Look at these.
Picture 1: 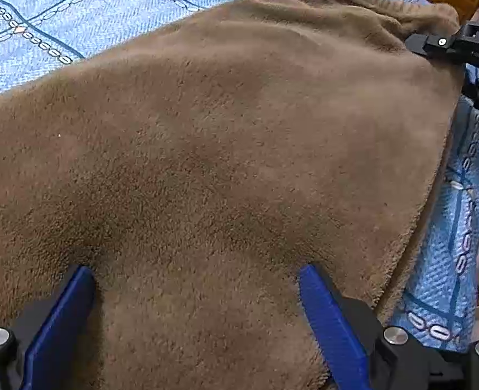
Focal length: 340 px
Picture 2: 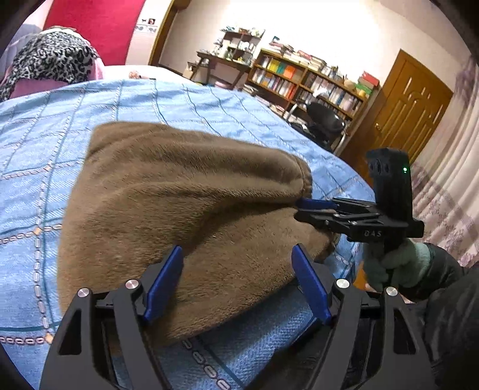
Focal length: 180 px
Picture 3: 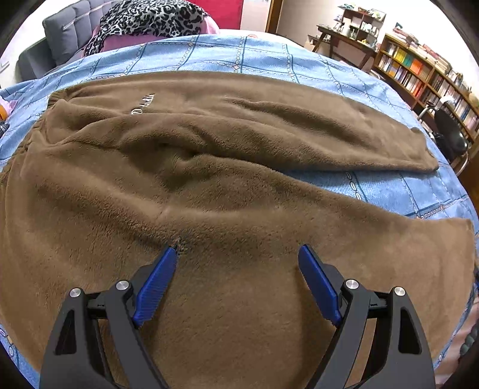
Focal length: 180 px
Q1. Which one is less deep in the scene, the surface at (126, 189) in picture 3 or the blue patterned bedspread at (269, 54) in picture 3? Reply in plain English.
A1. Measured from the camera, the closer of the surface at (126, 189) in picture 3 and the blue patterned bedspread at (269, 54) in picture 3 is the surface at (126, 189) in picture 3.

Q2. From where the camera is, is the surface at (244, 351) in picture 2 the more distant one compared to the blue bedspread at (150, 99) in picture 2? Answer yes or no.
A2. no

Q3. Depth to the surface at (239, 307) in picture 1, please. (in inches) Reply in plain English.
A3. The surface at (239, 307) in picture 1 is at a depth of 4.2 inches.

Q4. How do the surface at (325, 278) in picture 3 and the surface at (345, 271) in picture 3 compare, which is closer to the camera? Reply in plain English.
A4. When the surface at (325, 278) in picture 3 and the surface at (345, 271) in picture 3 are compared by distance to the camera, the closer is the surface at (325, 278) in picture 3.

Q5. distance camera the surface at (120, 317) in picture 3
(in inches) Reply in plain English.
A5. The picture puts the surface at (120, 317) in picture 3 at a depth of 1.9 inches.

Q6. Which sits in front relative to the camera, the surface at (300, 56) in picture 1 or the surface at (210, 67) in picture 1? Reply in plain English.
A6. Of the two, the surface at (300, 56) in picture 1 and the surface at (210, 67) in picture 1, the one nearest the camera is the surface at (210, 67) in picture 1.

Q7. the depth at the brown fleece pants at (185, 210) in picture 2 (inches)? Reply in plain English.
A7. Seen from the camera, the brown fleece pants at (185, 210) in picture 2 lies at a depth of 5.5 inches.

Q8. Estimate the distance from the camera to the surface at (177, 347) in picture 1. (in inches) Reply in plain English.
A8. The camera sees the surface at (177, 347) in picture 1 at a depth of 3.7 inches.

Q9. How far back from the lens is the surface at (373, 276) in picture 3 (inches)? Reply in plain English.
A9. The camera is separated from the surface at (373, 276) in picture 3 by 4.4 inches.

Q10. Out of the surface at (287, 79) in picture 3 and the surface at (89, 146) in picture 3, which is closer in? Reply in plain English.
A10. The surface at (287, 79) in picture 3 and the surface at (89, 146) in picture 3 differ in depth, and the closer of them is the surface at (89, 146) in picture 3.

